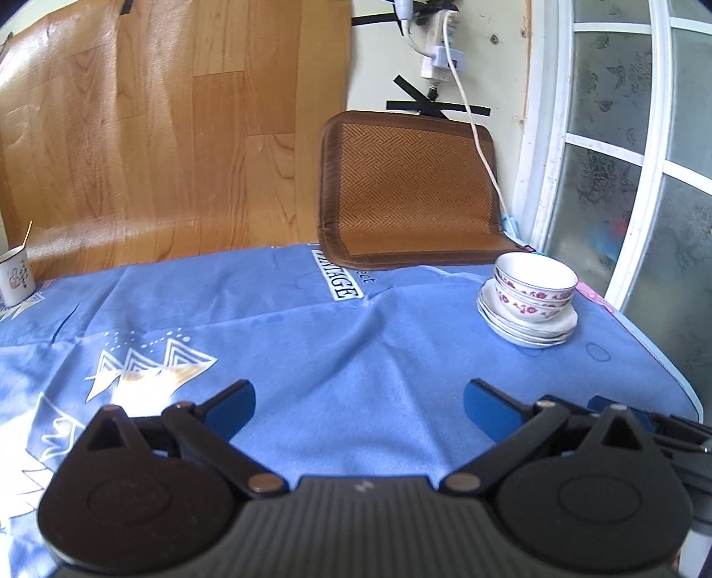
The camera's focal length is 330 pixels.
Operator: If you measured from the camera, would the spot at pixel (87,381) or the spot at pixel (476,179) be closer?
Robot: Should be the spot at pixel (87,381).
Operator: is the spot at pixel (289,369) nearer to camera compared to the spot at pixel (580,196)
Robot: yes
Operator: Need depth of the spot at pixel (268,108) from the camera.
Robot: Its depth is about 0.492 m.
